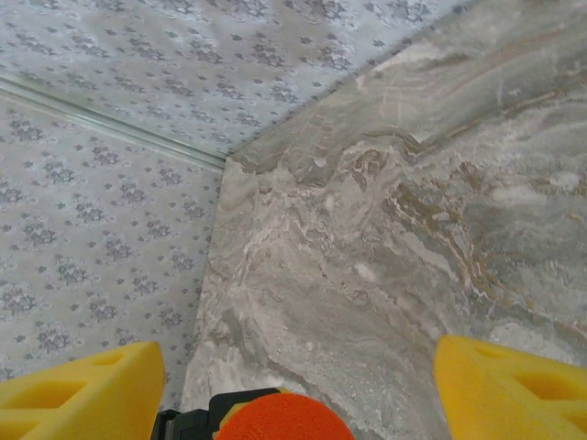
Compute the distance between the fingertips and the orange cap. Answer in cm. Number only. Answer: 4.0
